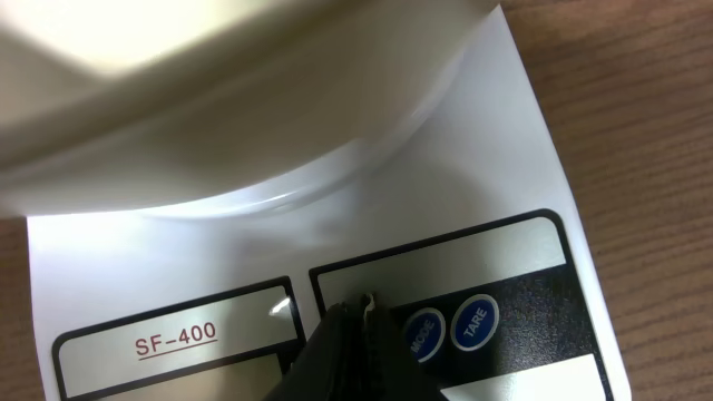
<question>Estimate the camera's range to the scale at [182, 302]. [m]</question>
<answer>0.10</answer>
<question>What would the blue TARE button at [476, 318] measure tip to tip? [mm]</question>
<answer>16</answer>
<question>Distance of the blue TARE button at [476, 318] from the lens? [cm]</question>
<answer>9</answer>
